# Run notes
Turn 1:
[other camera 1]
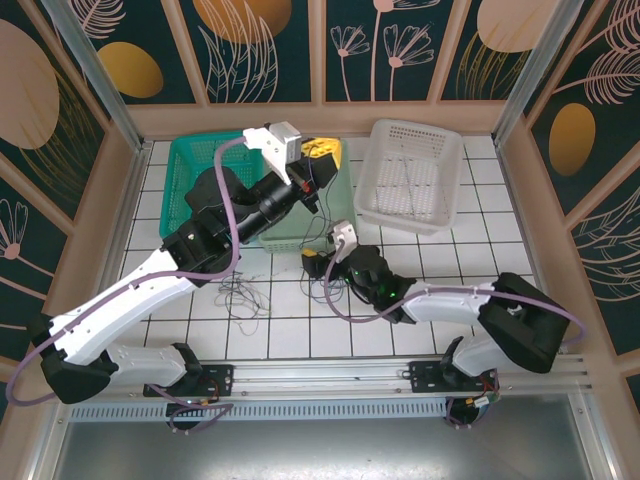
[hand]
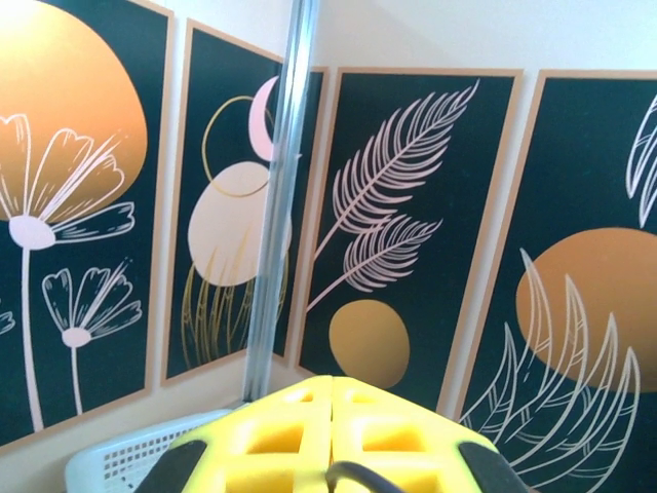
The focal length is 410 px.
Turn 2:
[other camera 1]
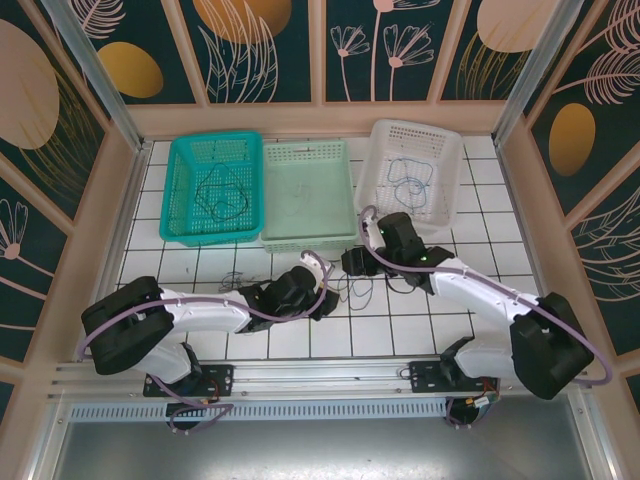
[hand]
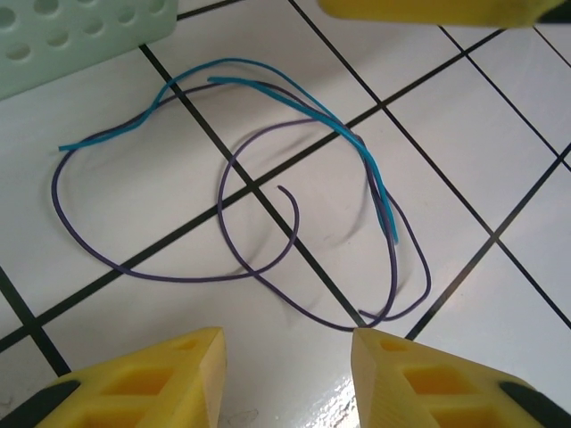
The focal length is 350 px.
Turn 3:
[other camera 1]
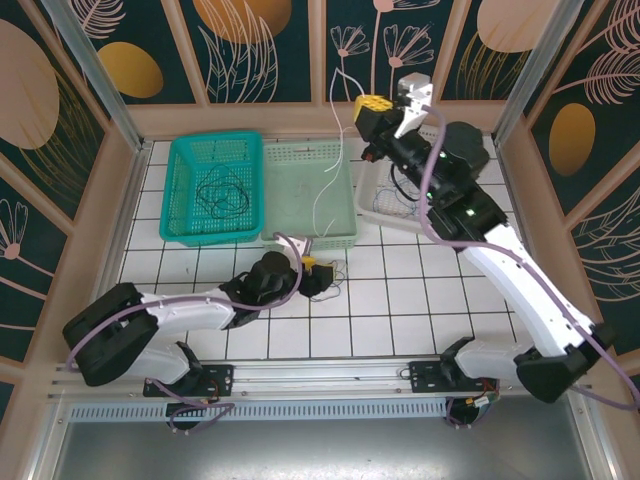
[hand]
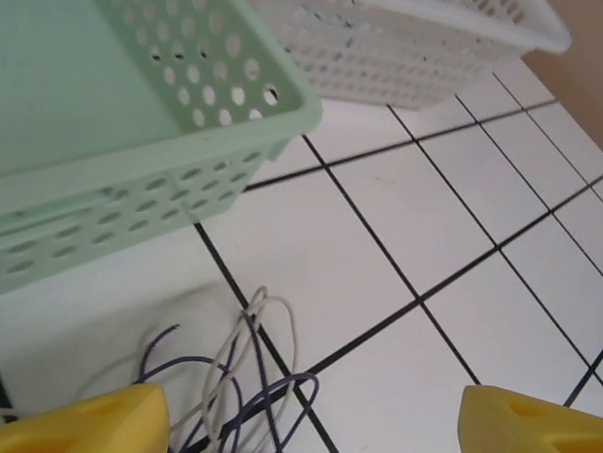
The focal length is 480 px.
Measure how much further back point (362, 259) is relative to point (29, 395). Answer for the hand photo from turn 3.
10.7 cm
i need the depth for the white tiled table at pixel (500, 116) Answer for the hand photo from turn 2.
24.0 cm
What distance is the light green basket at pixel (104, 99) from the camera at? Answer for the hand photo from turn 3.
24.6 cm
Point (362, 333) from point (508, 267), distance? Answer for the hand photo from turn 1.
30.1 cm
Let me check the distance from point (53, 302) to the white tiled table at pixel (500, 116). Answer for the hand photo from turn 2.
27.7 cm
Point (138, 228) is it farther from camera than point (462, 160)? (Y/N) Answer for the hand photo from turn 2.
N
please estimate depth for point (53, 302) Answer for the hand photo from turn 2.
12.5 cm
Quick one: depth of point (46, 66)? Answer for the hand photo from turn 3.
24.1 cm
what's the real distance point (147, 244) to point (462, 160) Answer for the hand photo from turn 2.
18.4 cm
